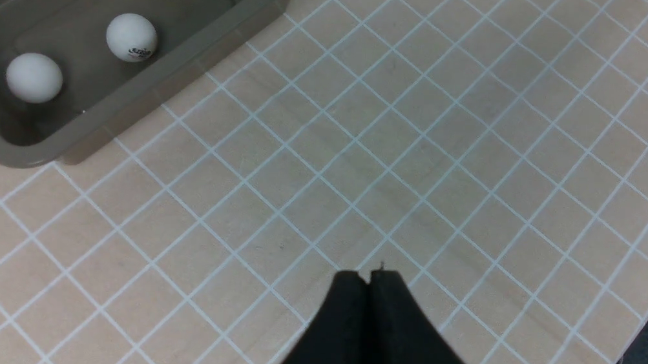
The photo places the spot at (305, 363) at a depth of 0.081m.
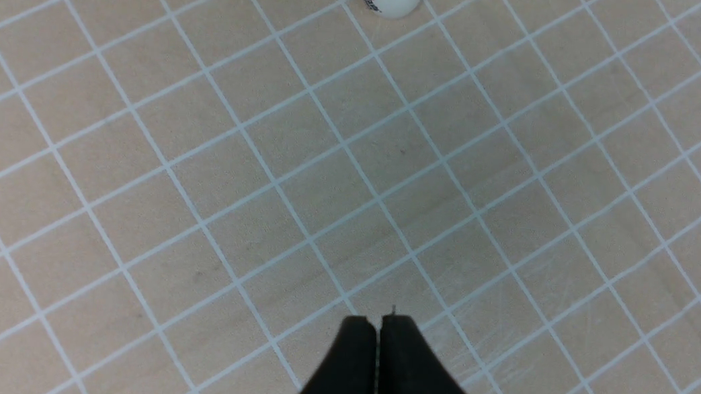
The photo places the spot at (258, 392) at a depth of 0.334m.
